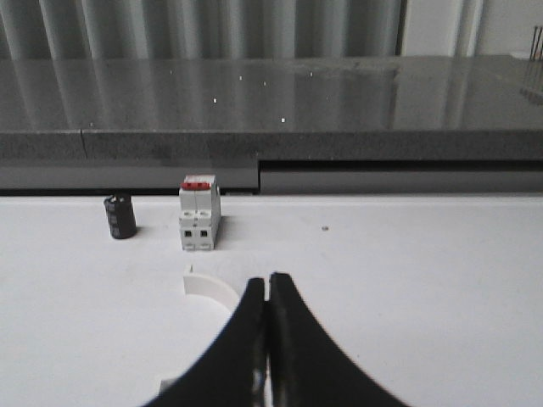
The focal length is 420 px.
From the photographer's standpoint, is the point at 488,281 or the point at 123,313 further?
the point at 488,281

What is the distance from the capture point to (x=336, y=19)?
3.179 ft

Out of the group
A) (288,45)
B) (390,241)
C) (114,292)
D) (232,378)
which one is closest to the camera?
(232,378)

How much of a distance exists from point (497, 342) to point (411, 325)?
0.07 m

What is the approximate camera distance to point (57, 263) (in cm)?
45.8

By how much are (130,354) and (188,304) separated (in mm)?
69

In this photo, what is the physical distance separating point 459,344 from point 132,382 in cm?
26.0

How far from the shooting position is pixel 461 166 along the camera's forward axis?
57.9 cm

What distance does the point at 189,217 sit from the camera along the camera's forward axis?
17.92 inches

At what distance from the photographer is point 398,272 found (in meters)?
0.43

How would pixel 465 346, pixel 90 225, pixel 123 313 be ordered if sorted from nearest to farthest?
pixel 465 346 < pixel 123 313 < pixel 90 225

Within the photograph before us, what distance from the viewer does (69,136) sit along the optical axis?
1.801 feet

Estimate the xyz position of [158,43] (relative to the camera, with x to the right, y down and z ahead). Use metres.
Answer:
(-0.268, -0.365, 1.021)

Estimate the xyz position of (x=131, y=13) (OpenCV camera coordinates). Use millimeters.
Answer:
(-320, -423, 986)

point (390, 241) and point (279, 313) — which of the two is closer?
point (279, 313)

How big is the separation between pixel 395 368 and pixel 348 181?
0.30 meters

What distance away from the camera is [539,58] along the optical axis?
0.98 meters

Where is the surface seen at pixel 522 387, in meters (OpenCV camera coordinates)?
(0.184, 0.141, 0.305)

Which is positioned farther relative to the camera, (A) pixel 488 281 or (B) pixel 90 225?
(B) pixel 90 225

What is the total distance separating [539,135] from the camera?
0.52 m

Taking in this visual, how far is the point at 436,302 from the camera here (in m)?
0.39

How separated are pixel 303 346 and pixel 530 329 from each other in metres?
0.36

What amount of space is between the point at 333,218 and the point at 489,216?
0.20 meters
